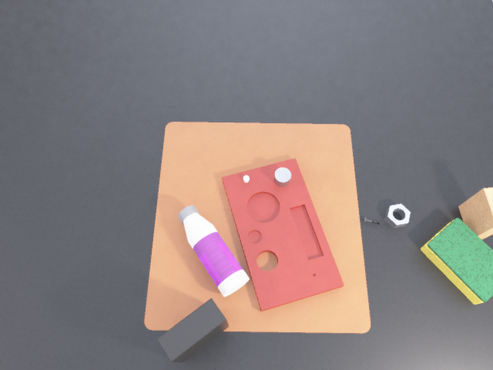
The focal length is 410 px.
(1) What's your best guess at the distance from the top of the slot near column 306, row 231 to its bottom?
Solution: 0.7 cm
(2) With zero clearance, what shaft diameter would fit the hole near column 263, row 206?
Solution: 5.2 cm
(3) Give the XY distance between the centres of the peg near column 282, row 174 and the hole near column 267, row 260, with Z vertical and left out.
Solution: 13.5 cm
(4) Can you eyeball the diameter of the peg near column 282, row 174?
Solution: 2.6 cm
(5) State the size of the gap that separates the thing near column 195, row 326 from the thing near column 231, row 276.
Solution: 1.8 cm
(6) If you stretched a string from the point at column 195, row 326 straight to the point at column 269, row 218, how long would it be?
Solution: 22.0 cm
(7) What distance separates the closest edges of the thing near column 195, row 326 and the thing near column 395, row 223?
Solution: 29.3 cm
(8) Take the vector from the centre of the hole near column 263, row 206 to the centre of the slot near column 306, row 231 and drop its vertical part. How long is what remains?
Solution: 7.7 cm
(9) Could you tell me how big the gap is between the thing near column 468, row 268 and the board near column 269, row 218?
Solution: 13.7 cm
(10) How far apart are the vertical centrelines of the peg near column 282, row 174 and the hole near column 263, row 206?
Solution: 5.6 cm
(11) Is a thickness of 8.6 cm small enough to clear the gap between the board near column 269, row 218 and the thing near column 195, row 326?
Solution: no
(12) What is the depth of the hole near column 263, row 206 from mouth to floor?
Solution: 0.6 cm
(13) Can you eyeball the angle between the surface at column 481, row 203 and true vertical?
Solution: 0°
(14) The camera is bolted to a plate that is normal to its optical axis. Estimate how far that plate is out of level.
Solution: 24°
